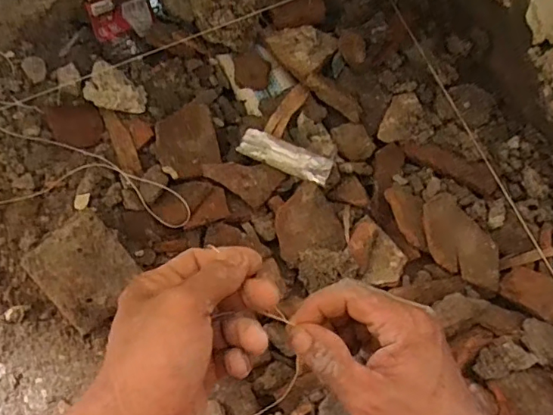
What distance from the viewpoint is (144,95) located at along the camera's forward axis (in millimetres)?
565

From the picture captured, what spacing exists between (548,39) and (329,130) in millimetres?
226

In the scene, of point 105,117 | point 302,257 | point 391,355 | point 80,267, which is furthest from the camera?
point 105,117

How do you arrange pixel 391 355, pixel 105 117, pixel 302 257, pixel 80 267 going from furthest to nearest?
pixel 105 117 > pixel 302 257 > pixel 80 267 > pixel 391 355

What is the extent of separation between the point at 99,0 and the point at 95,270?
289 millimetres

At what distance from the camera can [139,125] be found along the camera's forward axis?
547 millimetres

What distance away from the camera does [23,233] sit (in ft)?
1.640

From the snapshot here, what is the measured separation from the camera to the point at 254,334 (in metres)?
0.275

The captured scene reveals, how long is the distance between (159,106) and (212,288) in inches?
13.57

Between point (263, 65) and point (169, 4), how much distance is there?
0.466 ft

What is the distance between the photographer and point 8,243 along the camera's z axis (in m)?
0.496

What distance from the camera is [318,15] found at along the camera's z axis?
0.584 metres

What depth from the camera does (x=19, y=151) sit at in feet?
1.722

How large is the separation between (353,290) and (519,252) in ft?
1.035

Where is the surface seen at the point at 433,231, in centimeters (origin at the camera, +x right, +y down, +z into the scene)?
(15.2, 2.3, 50.7)

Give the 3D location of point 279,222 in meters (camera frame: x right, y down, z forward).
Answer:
(0.003, 0.015, 0.515)

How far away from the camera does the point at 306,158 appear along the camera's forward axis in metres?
0.530

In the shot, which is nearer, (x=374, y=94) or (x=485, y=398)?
(x=485, y=398)

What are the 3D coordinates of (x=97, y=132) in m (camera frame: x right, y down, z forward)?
(-0.186, -0.078, 0.544)

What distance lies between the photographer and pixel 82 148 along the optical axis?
1.763ft

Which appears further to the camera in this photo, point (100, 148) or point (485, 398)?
point (100, 148)

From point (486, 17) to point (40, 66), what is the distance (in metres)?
0.479
